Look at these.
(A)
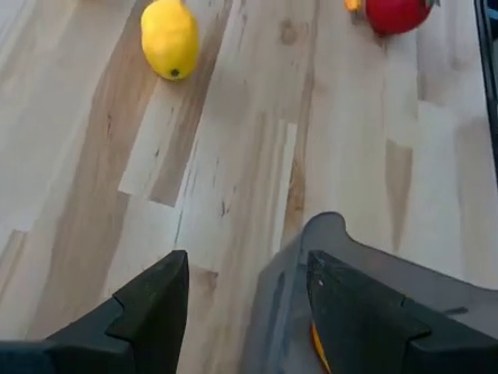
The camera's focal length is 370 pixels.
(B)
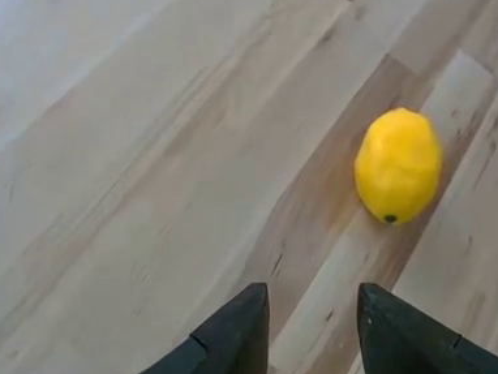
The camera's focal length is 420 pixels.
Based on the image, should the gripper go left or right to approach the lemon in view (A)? left
